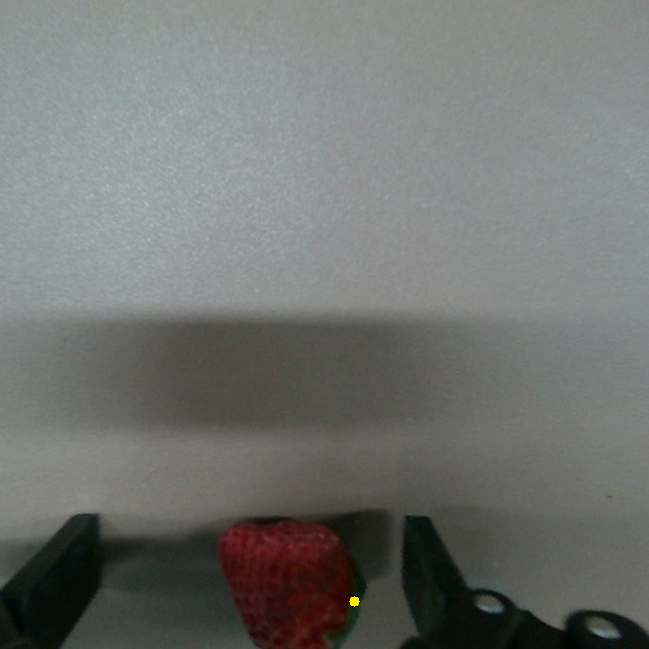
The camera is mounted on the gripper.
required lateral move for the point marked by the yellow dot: right
